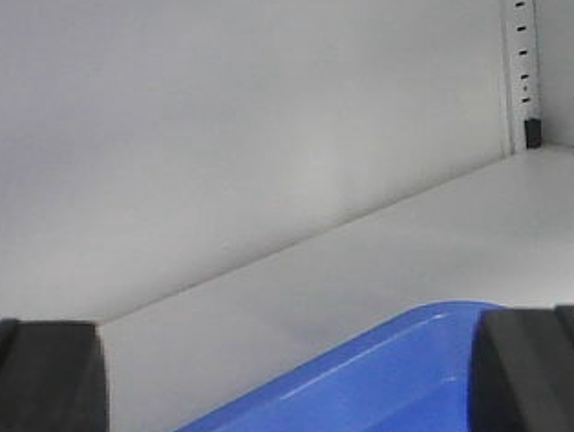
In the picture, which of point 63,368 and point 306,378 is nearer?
point 63,368

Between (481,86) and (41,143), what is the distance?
1.188ft

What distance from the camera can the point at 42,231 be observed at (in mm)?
518

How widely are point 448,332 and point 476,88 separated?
324 mm

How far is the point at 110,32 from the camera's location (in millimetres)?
516

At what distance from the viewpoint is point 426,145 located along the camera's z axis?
687mm

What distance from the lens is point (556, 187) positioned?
2.142 feet

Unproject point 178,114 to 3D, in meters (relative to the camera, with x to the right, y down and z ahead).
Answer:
(-0.067, -0.063, 0.554)

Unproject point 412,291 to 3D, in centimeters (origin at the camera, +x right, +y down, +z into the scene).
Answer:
(7.2, 4.3, 52.7)

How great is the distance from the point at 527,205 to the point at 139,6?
29.9cm

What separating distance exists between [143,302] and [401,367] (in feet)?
0.680

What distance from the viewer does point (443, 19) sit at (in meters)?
0.671

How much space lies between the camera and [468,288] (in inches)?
20.57

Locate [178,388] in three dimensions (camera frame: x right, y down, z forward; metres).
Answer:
(-0.054, 0.086, 0.460)

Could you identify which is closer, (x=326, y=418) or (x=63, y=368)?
(x=63, y=368)

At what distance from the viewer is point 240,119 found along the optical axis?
582 millimetres

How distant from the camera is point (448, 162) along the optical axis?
2.311 ft

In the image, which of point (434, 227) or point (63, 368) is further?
point (434, 227)

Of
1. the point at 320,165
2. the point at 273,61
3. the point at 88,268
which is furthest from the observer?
the point at 320,165

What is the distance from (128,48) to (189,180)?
93 millimetres

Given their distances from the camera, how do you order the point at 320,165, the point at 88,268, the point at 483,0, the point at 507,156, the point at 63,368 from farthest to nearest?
the point at 507,156 > the point at 483,0 > the point at 320,165 > the point at 88,268 > the point at 63,368

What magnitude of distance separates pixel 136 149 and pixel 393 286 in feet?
0.573

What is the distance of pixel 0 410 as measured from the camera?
9.1 cm
